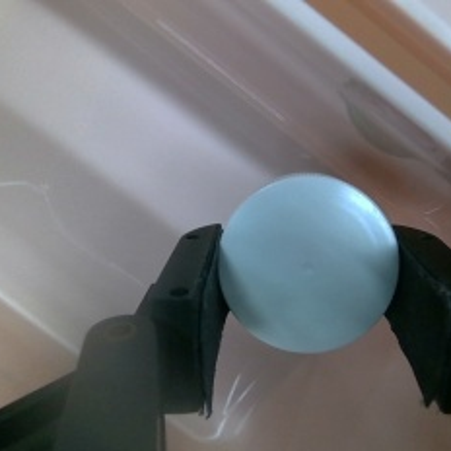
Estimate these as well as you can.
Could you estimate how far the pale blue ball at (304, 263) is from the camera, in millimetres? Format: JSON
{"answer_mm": 89}
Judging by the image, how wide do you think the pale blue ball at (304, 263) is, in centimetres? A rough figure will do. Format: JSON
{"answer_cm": 4}
